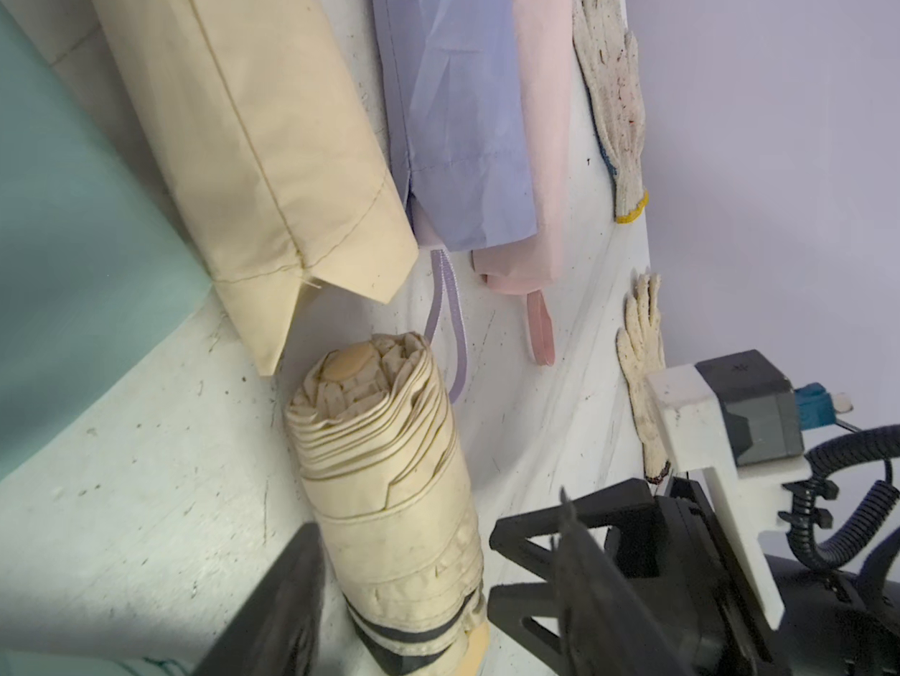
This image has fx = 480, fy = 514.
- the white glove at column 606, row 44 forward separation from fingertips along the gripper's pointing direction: 39.9 centimeters
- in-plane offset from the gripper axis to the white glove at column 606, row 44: 13.6 centimeters to the right, 6.7 centimeters up
